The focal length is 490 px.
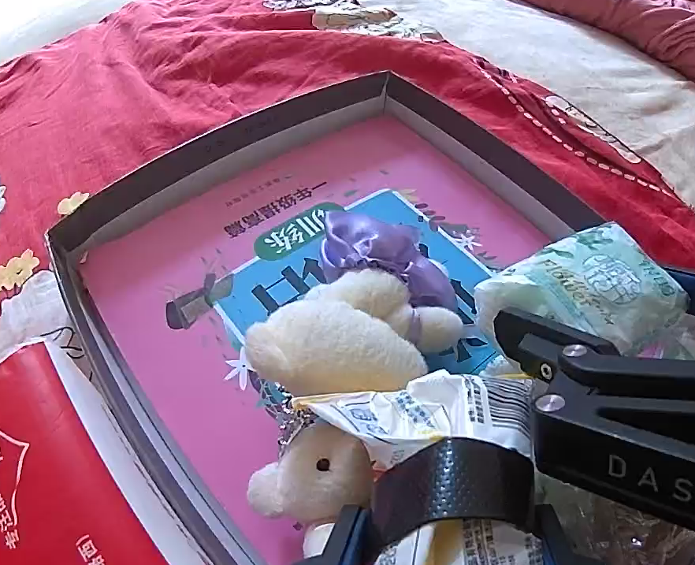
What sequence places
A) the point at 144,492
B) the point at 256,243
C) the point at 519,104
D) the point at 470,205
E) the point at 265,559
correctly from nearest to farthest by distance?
the point at 144,492 → the point at 265,559 → the point at 256,243 → the point at 470,205 → the point at 519,104

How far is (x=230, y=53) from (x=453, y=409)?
0.356 metres

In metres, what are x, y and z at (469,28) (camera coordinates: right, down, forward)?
(0.110, -0.277, 0.457)

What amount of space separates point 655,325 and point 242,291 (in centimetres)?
17.8

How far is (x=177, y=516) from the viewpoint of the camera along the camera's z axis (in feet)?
0.434

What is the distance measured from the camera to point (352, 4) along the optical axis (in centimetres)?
48.0

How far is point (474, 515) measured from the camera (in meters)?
0.083

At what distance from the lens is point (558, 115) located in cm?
31.5

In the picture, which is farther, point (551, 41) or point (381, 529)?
point (551, 41)

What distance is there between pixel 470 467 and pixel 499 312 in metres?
0.083

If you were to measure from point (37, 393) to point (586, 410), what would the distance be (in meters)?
0.140

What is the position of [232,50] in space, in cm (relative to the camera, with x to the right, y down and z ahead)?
(-10.1, -19.3, 36.1)

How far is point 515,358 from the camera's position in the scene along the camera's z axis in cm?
15.9

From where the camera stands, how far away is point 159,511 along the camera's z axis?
0.110 m

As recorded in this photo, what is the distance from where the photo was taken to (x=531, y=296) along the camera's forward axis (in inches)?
6.30

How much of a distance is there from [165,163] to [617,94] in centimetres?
39.0

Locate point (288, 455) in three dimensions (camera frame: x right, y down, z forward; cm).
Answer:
(-2.0, 5.5, 15.1)

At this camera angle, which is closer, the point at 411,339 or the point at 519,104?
the point at 411,339

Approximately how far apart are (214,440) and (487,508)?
0.128 metres

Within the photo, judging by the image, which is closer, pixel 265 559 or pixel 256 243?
pixel 265 559

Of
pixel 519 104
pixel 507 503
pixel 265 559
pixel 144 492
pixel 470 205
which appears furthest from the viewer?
pixel 519 104

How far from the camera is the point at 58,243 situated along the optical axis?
21.7cm

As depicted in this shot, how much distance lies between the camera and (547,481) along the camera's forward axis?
0.110 meters
